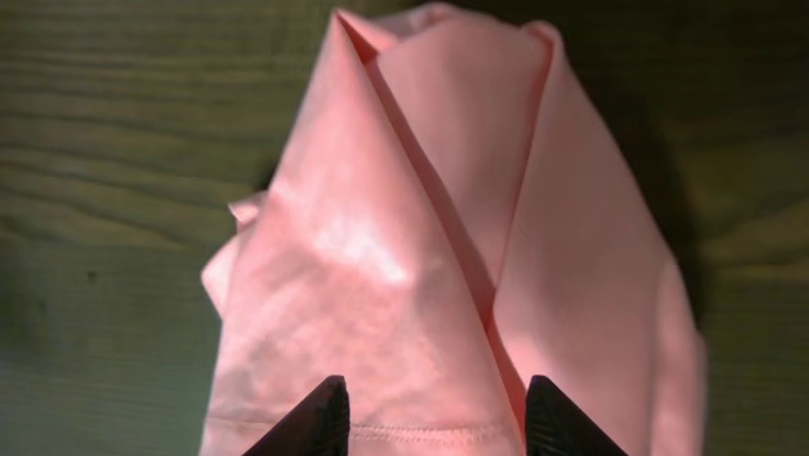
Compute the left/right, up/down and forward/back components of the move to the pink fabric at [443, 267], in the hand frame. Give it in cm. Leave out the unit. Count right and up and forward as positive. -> [0.2, 0.8, 5.1]
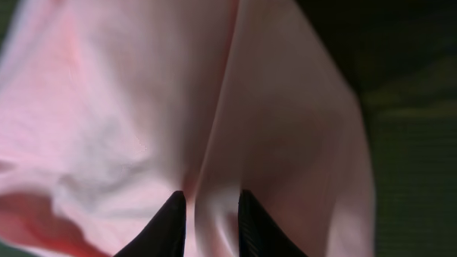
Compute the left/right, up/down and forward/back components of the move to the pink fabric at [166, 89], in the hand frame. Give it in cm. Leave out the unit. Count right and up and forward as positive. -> [-2.9, 2.5, 7.4]
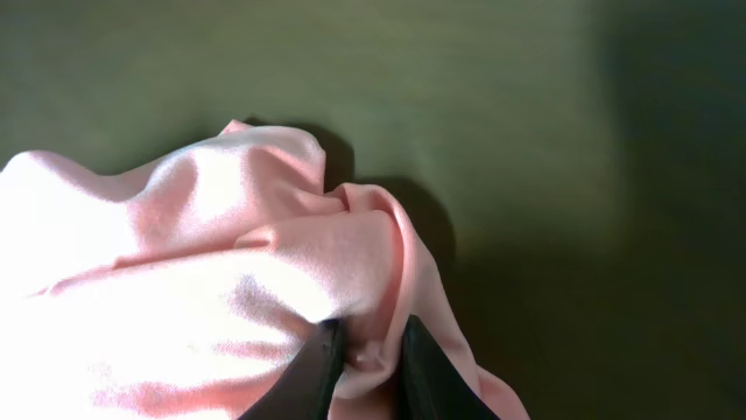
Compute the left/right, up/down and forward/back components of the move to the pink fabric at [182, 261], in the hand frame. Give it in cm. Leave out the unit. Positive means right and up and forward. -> [-4.8, 1.8, 1.1]
